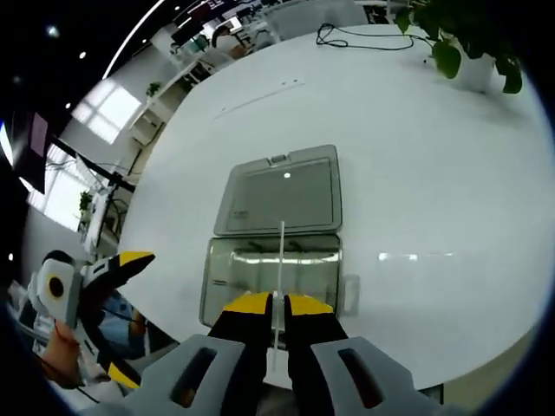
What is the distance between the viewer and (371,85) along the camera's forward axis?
27.2 cm

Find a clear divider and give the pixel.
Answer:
(282, 251)

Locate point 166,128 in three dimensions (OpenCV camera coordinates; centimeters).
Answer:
(-56.0, -42.1, 73.4)

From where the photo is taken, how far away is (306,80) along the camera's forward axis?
367mm

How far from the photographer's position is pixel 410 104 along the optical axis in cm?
21.9

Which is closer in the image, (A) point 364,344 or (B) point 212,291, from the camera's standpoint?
(A) point 364,344

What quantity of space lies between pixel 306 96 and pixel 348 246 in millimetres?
320

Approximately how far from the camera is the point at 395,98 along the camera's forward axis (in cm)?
23.6

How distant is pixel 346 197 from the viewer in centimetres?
21.9

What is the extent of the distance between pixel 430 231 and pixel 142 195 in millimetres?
777

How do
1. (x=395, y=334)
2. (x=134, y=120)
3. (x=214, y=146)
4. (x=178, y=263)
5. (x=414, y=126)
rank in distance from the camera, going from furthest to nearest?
(x=134, y=120) → (x=214, y=146) → (x=178, y=263) → (x=414, y=126) → (x=395, y=334)

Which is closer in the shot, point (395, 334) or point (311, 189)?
point (395, 334)

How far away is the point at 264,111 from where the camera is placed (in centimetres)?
37.6

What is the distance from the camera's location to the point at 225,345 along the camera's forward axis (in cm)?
5.3

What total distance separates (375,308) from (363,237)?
8.2 cm

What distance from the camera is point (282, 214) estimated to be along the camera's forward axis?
220 millimetres

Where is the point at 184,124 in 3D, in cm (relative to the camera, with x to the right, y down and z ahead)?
(-37.8, -35.4, 61.0)

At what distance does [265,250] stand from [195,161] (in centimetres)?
32.1
